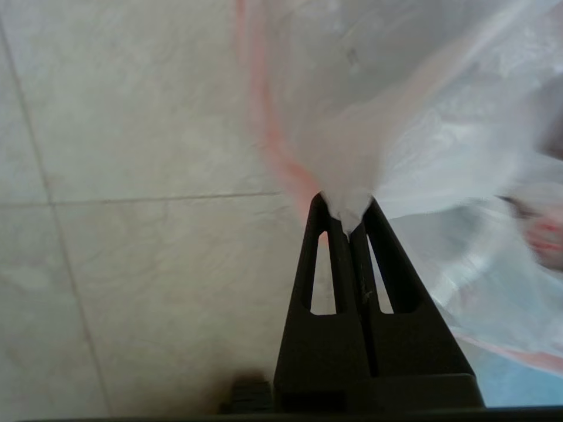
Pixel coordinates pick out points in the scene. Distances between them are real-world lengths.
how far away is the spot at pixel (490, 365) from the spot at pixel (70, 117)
~0.681 metres
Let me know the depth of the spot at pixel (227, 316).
~0.503 metres
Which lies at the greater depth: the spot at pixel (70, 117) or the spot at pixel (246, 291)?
the spot at pixel (246, 291)
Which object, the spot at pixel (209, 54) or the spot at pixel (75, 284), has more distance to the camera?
the spot at pixel (75, 284)
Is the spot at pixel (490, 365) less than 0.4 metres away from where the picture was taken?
no
